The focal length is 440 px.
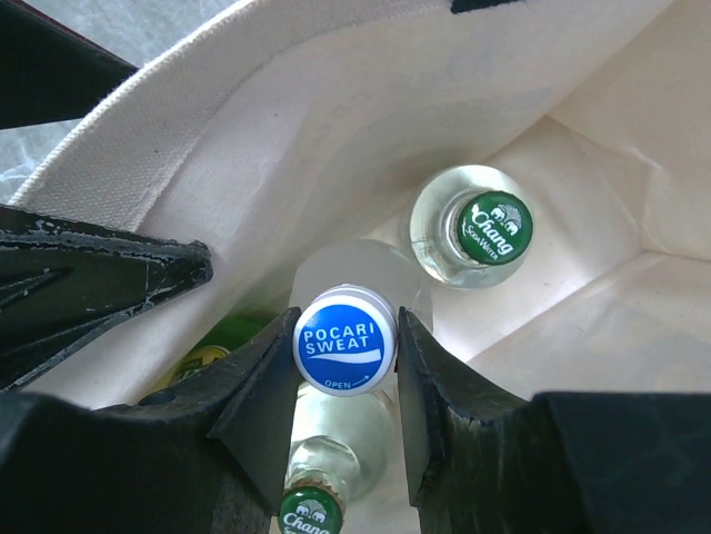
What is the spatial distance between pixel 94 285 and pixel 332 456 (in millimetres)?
131

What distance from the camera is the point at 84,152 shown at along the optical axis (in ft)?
0.279

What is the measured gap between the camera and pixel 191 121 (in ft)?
0.315

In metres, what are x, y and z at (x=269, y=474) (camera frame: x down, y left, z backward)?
(0.047, 0.021, -0.097)

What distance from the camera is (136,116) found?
8.5cm

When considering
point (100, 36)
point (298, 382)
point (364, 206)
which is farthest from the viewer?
point (100, 36)

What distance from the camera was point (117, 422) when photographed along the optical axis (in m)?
0.042

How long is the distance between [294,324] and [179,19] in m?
0.308

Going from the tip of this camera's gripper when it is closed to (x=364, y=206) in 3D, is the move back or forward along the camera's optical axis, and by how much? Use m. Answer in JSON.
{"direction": "forward", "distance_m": 0.103}

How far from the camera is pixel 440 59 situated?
12.1cm

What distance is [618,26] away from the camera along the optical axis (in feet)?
0.436

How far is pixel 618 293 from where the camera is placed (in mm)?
279

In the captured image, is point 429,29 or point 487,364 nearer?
point 429,29

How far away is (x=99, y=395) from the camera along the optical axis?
0.432 feet

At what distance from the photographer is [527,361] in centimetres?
28.5

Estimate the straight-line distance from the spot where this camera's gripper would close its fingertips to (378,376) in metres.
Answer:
0.032

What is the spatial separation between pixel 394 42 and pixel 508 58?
0.149 feet

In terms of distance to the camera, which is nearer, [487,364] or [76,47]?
[76,47]

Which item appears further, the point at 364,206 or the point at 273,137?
the point at 364,206

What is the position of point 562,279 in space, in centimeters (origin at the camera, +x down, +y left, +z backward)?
(1.1, -14.5, -31.6)

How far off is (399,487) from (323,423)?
2.54 inches

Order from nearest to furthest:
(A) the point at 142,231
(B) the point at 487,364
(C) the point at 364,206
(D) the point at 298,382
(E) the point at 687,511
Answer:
(E) the point at 687,511 < (A) the point at 142,231 < (D) the point at 298,382 < (C) the point at 364,206 < (B) the point at 487,364

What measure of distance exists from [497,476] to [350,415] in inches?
7.14

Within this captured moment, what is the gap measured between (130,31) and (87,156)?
0.317 m

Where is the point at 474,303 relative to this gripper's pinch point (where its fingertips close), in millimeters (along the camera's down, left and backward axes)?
(10, -87, -173)

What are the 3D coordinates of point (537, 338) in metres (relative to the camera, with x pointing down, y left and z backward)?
(0.051, -0.119, -0.298)

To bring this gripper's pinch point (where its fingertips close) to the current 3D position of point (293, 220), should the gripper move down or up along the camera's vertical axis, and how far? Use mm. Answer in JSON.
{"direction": "up", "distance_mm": 36}
